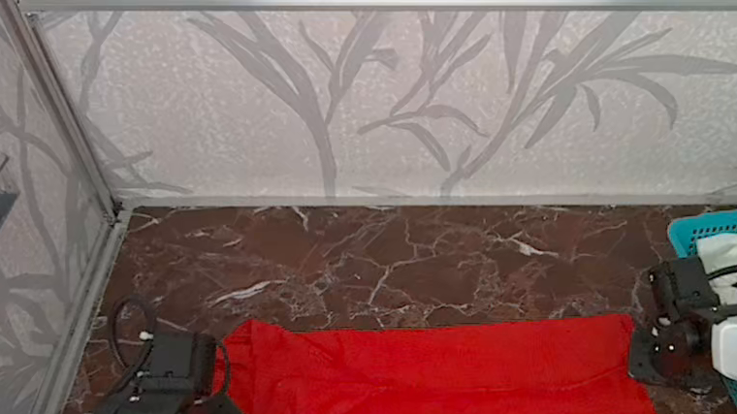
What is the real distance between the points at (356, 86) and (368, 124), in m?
0.075
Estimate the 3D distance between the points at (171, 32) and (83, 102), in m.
0.204
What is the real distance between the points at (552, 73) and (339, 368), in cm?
55.4
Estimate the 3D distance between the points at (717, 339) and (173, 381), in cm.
53.2
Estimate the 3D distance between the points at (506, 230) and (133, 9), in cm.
66.0
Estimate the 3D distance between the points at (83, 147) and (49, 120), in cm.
6.7
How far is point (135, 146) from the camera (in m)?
1.193
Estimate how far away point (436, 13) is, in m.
1.019
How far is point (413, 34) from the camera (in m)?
1.046
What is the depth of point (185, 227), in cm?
121.6
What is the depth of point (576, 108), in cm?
114.9
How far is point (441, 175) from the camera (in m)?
1.248
